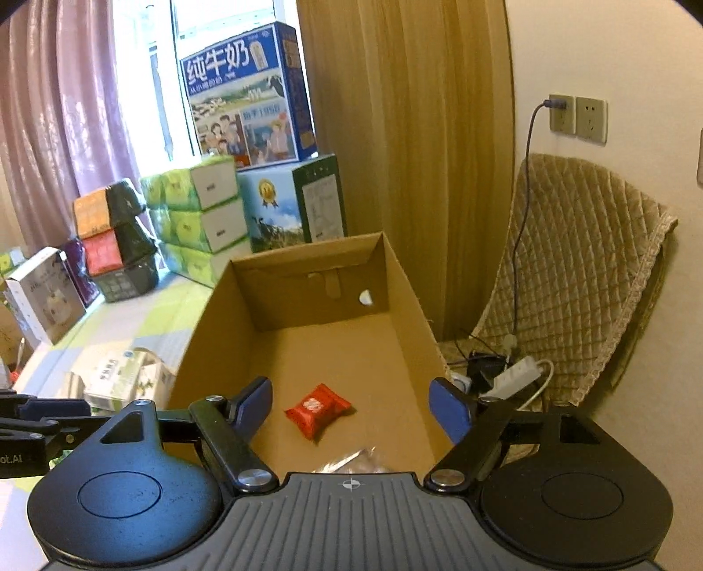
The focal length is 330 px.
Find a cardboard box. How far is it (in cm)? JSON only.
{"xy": [284, 314], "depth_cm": 47.3}
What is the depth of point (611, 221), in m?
0.41
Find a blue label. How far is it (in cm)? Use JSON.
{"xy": [247, 54], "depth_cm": 43.9}
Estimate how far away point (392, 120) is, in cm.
63.8
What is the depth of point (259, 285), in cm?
44.2
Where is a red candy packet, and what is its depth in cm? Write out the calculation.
Location: (323, 405)
Edges: (306, 395), (329, 423)
Size in pixels = √((329 − 306)² + (423 − 395)²) = 36 px
Physical size ≈ 3.8 cm
Distance from the camera = focal length × physical size / size in pixels = 330 × 3.8 / 36 = 34.8 cm
